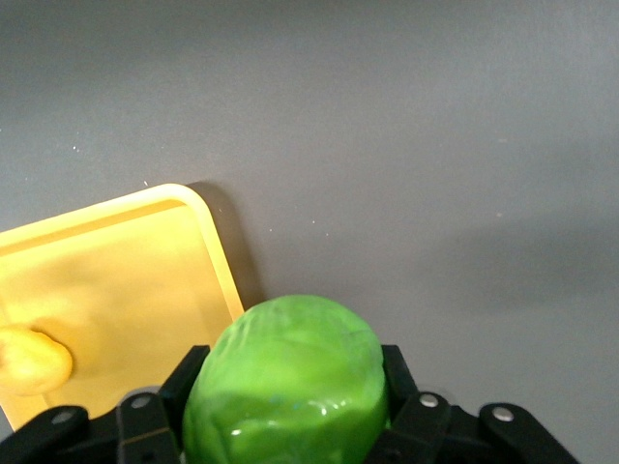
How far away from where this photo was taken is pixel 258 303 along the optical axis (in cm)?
37.7

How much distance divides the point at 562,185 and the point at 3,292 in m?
0.580

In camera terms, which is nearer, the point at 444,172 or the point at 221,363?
the point at 221,363

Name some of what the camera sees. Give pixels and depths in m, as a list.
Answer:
- potato (29,360): 0.381 m
- green apple (284,372): 0.113 m
- tray (115,281): 0.395 m

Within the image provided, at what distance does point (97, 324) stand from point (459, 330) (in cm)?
38.2

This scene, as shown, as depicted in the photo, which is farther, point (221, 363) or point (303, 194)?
point (303, 194)

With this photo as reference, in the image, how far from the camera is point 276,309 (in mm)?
141

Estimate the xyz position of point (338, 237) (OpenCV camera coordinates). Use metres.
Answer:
(0.025, 0.004, 0.349)

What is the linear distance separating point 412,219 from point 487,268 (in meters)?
0.081

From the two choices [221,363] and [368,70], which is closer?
[221,363]

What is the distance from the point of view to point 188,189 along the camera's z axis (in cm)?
33.5

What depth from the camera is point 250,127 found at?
337 millimetres

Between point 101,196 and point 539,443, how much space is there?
401 mm

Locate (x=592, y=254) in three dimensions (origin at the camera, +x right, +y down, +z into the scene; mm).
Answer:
(243, 18, 320)

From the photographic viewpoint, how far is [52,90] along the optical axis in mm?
357

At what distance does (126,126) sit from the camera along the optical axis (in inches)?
13.93

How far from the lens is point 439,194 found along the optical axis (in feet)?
1.074

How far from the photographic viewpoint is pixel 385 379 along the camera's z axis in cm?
12.8
